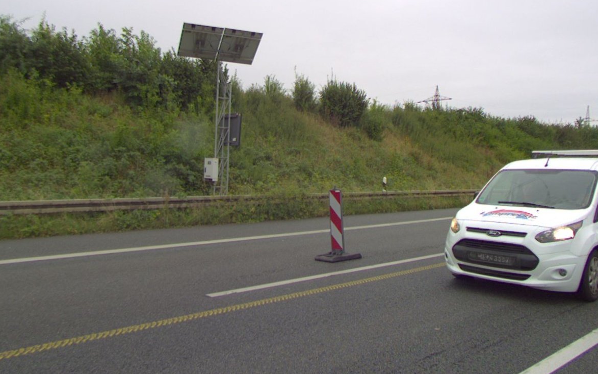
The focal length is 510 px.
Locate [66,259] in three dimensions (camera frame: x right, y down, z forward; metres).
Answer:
(-3.87, 1.16, 8.21)

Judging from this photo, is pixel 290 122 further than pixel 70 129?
Yes

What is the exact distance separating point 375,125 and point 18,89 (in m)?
22.8

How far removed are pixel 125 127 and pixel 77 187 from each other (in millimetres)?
3752

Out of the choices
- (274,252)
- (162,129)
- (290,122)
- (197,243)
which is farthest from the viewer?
(290,122)

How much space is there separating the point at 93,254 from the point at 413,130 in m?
33.2

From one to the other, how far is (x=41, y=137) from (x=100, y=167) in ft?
9.01

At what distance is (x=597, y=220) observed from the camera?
6.48 m

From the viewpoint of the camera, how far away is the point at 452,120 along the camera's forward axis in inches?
1788

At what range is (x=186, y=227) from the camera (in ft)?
42.2

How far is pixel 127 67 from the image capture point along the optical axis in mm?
22516

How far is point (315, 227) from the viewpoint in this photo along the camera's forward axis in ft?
45.2

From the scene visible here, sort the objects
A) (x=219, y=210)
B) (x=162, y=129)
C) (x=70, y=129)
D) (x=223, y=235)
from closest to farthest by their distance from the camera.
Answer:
(x=223, y=235)
(x=219, y=210)
(x=70, y=129)
(x=162, y=129)

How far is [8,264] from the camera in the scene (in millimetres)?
7581

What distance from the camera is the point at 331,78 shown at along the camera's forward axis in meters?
34.7

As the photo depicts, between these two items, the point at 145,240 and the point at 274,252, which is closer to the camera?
the point at 274,252

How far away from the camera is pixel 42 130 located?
651 inches

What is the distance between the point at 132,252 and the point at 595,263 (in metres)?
7.10

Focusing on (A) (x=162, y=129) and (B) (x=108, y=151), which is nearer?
(B) (x=108, y=151)

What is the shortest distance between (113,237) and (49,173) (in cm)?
546

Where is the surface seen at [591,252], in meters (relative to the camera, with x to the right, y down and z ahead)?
(3.41, 0.74, 6.21)

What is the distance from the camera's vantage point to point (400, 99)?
4102cm

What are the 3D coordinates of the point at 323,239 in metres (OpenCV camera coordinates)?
(0.55, 1.12, 11.47)
